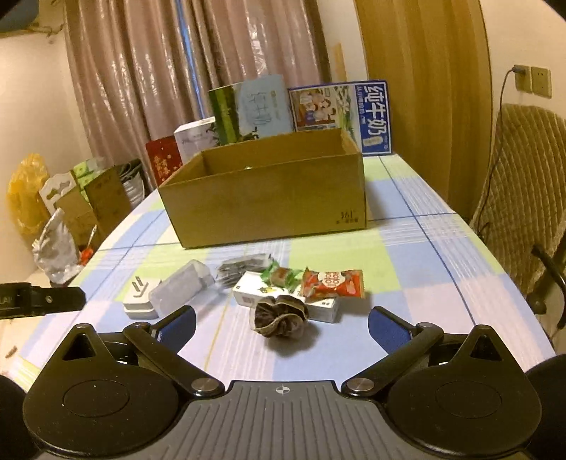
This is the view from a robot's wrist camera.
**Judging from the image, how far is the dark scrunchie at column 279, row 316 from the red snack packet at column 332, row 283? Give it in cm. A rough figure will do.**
Best guess: 7 cm.

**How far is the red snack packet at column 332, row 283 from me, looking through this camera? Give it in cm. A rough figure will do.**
Estimated at 28 cm.

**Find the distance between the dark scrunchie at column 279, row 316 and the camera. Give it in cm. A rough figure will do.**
25 cm, roughly.

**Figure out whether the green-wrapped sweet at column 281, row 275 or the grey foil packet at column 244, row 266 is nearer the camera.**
The green-wrapped sweet is in front.

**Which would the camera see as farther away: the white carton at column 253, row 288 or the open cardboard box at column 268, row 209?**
I think the open cardboard box.

